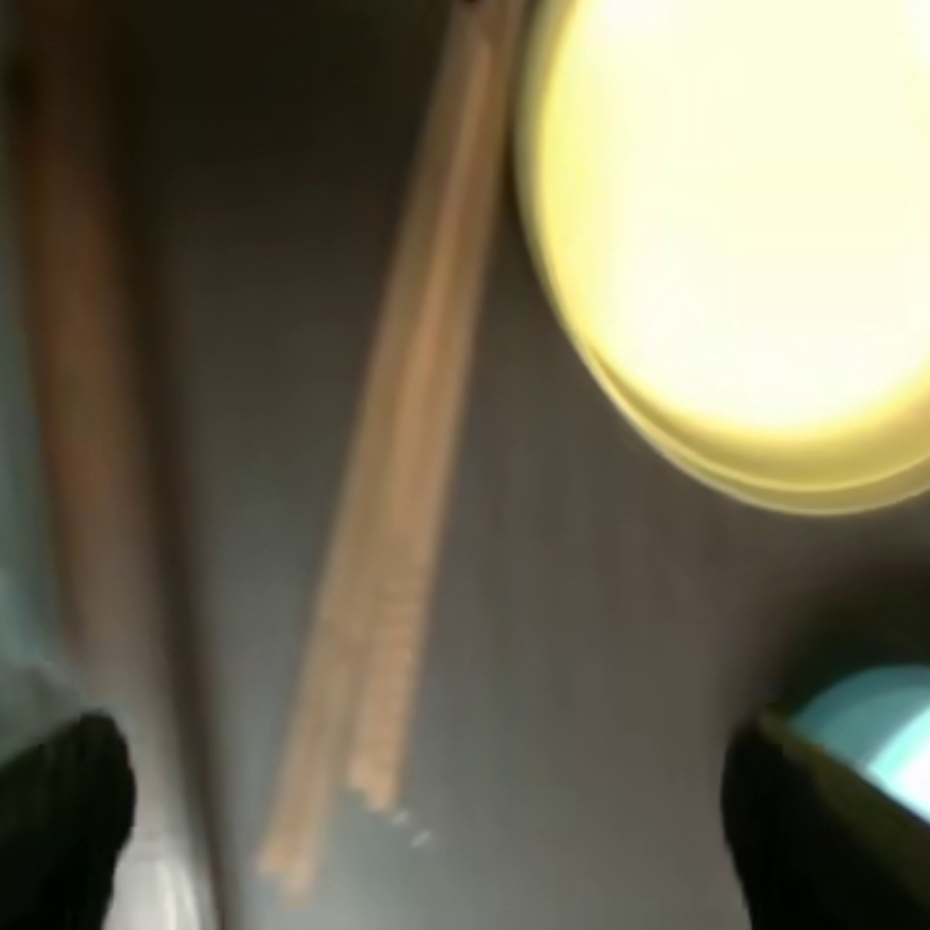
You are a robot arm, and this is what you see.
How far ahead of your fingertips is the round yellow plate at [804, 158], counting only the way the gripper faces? Close to 20.3 cm.
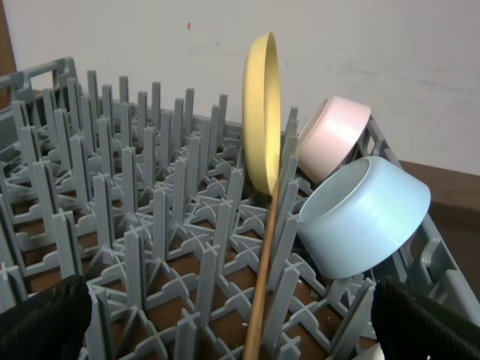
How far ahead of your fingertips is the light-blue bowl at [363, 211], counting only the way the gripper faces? Close to 13.6 cm.
